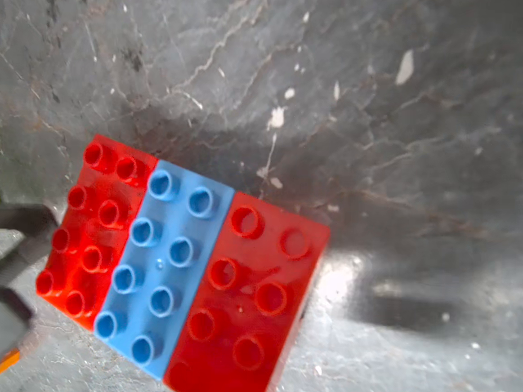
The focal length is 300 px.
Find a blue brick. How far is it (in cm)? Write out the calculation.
Pixel: (162, 265)
Endpoints: (125, 357), (196, 174)
Apparent span = sqrt((196 - 125)^2 + (357 - 174)^2) = 196 px
Physical span: about 6.1 cm
Depth = focal length * physical span / apparent span = 300 * 6.1 / 196 = 9.3 cm
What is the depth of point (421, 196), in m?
0.087
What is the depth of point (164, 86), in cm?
11.4
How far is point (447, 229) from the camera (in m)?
0.087
